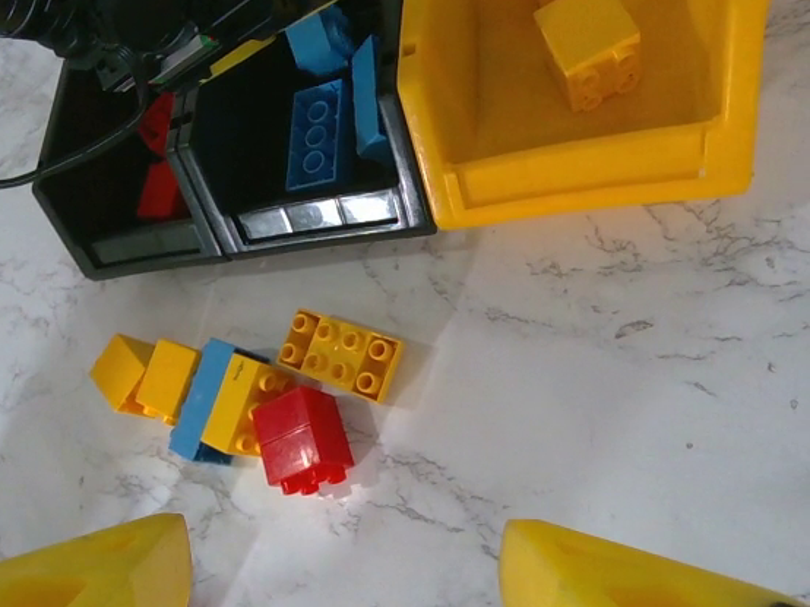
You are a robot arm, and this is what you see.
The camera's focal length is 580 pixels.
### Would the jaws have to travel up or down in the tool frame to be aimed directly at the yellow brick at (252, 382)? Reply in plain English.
To aim directly at the yellow brick at (252, 382), the end effector must shift, in its own frame, down.

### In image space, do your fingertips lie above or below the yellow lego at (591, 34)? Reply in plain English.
In the picture, the fingertips are below the yellow lego at (591, 34).

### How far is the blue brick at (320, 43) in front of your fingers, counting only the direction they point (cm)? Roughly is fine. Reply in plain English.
Around 27 cm to go.

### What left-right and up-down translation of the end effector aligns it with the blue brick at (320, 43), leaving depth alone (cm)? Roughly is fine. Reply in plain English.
Correction is 1 cm to the left and 8 cm up.

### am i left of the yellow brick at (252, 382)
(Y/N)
N.

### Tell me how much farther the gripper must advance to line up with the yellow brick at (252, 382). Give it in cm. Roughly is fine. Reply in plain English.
Approx. 18 cm.

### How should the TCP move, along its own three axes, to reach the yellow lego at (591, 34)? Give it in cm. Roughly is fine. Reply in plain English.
Measured from the fingertips in the gripper's own frame, the yellow lego at (591, 34) lies 10 cm to the right, 8 cm up and 21 cm forward.

